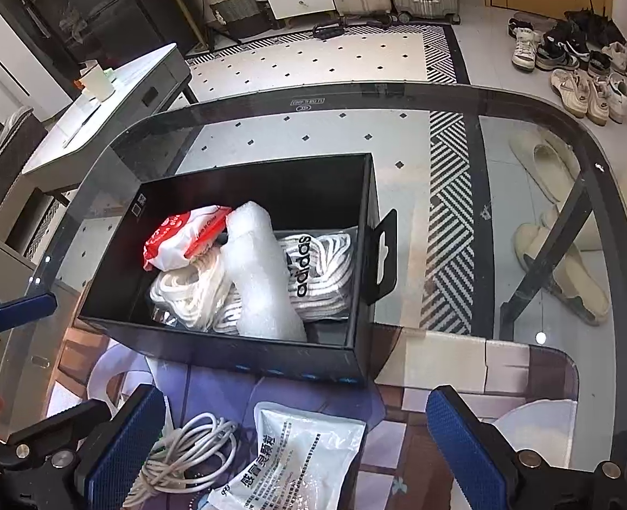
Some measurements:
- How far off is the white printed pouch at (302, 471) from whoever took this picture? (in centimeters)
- 15.2cm
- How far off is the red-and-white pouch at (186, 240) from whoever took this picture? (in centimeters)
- 21.1cm
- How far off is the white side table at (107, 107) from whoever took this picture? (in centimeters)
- 84.3cm
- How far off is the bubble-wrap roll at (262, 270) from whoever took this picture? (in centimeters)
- 18.0cm
